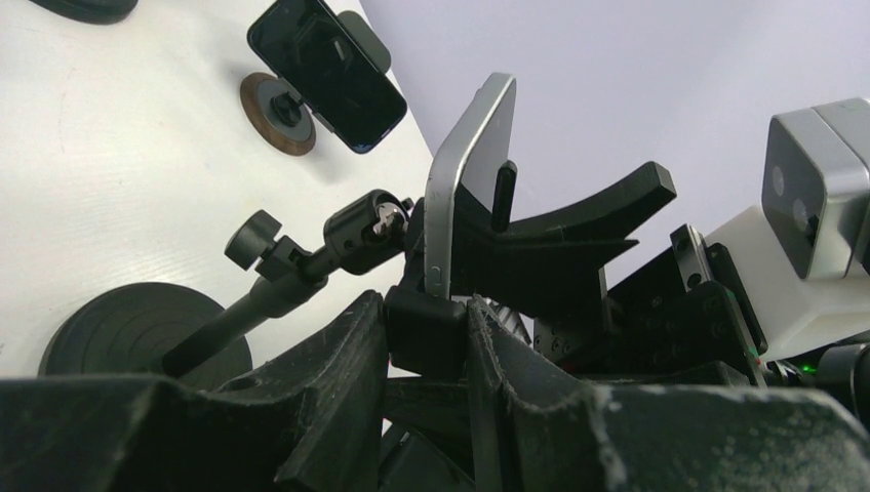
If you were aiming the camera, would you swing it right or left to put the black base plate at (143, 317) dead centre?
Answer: left
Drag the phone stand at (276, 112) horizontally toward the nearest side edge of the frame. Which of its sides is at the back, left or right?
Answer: right
